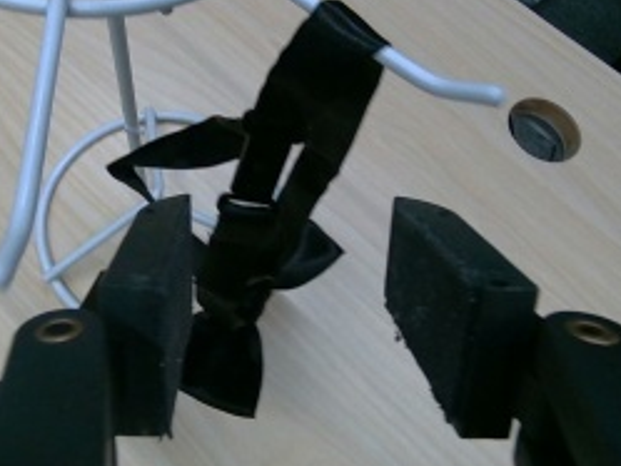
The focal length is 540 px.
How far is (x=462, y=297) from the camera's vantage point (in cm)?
7.9

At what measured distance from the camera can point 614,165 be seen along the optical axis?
375 mm

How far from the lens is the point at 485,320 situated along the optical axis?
78 millimetres

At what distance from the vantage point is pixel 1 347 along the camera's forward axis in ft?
0.83

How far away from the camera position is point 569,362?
0.224ft

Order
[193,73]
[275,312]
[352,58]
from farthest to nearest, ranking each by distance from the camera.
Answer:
[193,73]
[275,312]
[352,58]

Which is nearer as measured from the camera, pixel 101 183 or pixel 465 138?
pixel 101 183

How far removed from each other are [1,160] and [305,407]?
0.22 m

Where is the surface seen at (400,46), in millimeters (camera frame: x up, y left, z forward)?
(129, -61, 377)

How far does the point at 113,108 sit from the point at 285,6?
14.2 centimetres

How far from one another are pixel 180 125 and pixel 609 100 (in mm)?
295

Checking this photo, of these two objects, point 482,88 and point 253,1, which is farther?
point 253,1

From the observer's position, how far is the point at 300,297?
0.30 metres

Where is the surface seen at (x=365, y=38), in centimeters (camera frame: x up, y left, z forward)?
(4.0, -1.1, 11.1)

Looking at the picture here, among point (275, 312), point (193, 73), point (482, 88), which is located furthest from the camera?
point (193, 73)

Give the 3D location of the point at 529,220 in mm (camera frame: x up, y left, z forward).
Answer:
(8, -131, 346)

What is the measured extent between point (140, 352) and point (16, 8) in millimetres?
69

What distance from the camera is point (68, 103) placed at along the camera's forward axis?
1.017 feet

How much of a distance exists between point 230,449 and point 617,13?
1524 mm

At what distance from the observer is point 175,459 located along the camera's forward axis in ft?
0.84

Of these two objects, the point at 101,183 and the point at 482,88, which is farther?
the point at 101,183

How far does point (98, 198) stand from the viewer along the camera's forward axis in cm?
29.3
